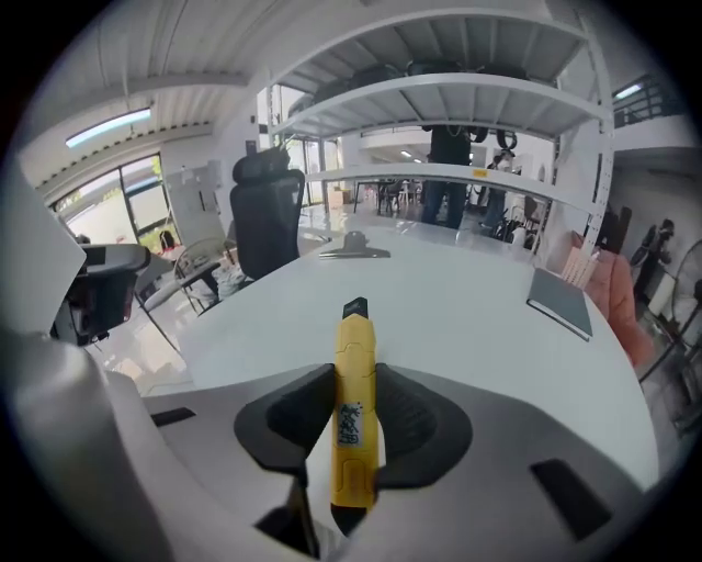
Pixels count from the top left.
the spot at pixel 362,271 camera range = 35.8 centimeters
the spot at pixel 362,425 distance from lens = 8.8 centimeters
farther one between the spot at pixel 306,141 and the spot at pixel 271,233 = The spot at pixel 306,141
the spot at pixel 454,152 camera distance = 98.4 centimeters
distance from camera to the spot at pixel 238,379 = 16.0 centimeters
